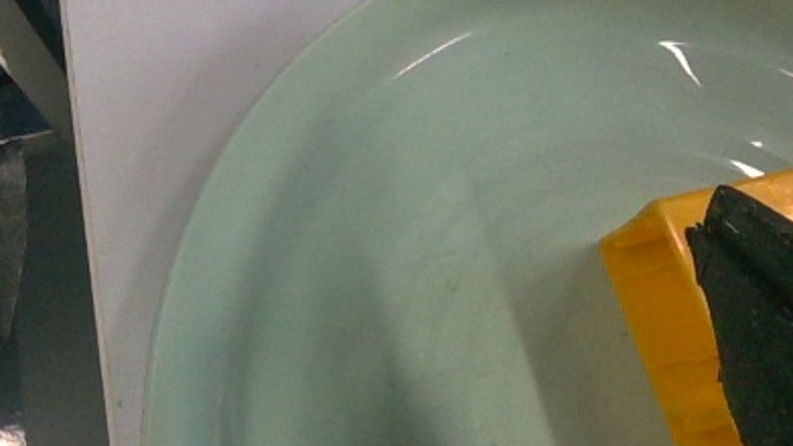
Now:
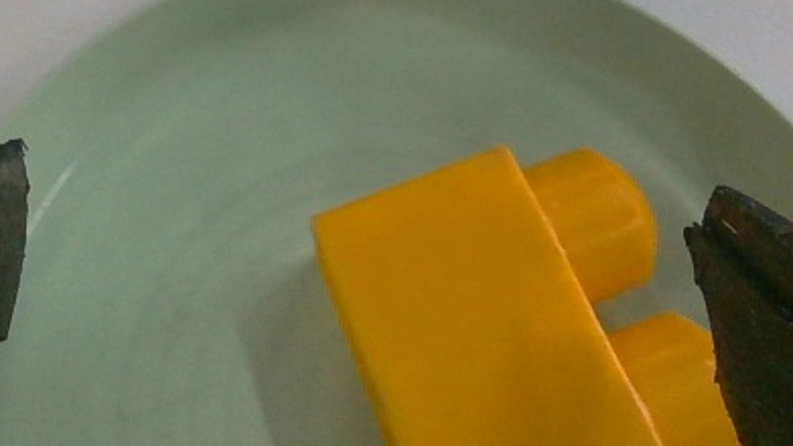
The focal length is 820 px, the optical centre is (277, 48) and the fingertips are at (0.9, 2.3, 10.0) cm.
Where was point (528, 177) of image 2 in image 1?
out of view
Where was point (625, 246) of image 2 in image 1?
out of view
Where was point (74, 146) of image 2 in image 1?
[338, 103]
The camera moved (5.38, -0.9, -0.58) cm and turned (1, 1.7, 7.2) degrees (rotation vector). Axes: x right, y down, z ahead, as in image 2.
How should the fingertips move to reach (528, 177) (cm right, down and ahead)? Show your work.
Same point in image 1: out of view, so can't triangulate
Depth ≈ 14.4 cm
Right of the camera = (x - centre x) · depth / focal length = (528 - 277) · 14.4 / 820 = 4.4 cm
Down from the camera = (y - centre y) · depth / focal length = (177 - 48) · 14.4 / 820 = 2.3 cm
Offset = (right, down, depth) - fingertips = (4.4, 2.3, 14.4) - (0.9, 2.3, 10.0) = (3.5, 0.0, 4.4) cm
Between the fingers? no
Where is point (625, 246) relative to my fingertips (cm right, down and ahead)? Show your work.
Same point in image 1: out of view, so can't triangulate
Depth ≈ 13.9 cm
Right of the camera = (x - centre x) · depth / focal length = (625 - 277) · 13.9 / 820 = 5.9 cm
Down from the camera = (y - centre y) · depth / focal length = (246 - 48) · 13.9 / 820 = 3.4 cm
Offset = (right, down, depth) - fingertips = (5.9, 3.4, 13.9) - (0.9, 2.3, 10.0) = (5.0, 1.1, 3.9) cm
Between the fingers? no
